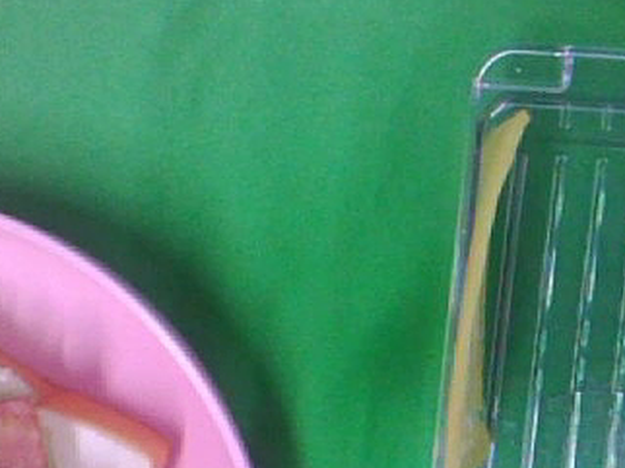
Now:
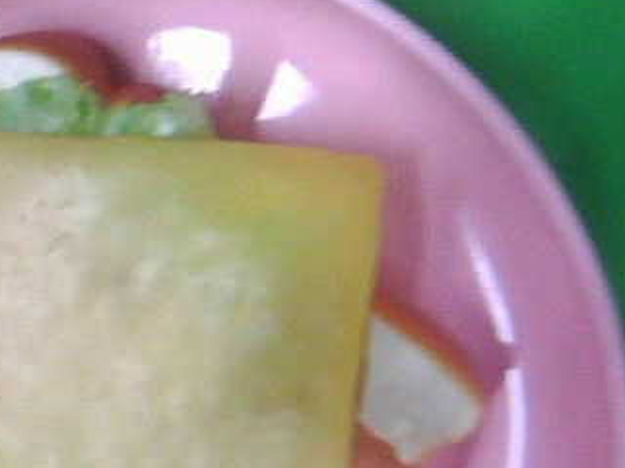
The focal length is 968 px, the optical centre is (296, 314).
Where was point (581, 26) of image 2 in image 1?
[159, 179]
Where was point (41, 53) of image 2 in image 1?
out of view
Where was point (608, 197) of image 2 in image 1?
[213, 290]
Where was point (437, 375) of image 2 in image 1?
[114, 448]
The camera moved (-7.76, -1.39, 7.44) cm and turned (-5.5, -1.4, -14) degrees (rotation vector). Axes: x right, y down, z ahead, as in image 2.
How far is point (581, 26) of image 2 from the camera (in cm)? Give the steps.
Match in image 1: (159, 179)
Lens distortion: small
Without the rotation = (159, 179) rotated by (5.5, 1.4, 14) degrees = (229, 57)
Shift in x = 229 − 581 = -352 px
Pixels from centre = 229 − 296 = -67 px
Depth = (focal length × move right − pixels from centre × move ahead) ÷ shift = (968 × (-7.76) − (-67) × 7.44) ÷ (-352) = (-7511.68 − (-498.48)) ÷ (-352) = -7013.2 ÷ (-352) = 19.9 cm
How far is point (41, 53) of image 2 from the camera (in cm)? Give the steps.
Match in image 1: out of view, so can't triangulate
Estimated depth ≈ 19.8 cm
